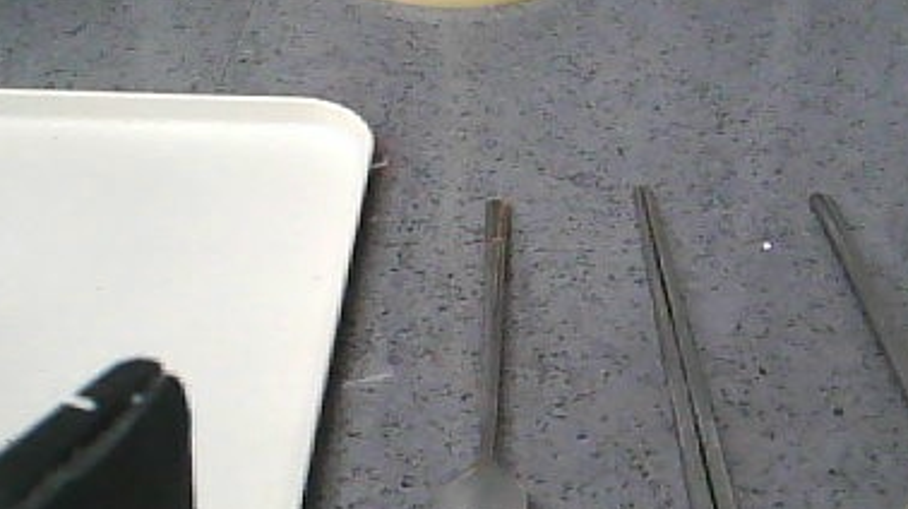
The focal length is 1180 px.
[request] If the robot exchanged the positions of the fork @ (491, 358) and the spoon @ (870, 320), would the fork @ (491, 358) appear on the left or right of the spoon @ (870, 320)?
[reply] right
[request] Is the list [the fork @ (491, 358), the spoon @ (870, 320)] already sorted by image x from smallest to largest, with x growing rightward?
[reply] yes
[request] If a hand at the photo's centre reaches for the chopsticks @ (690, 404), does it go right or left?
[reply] right
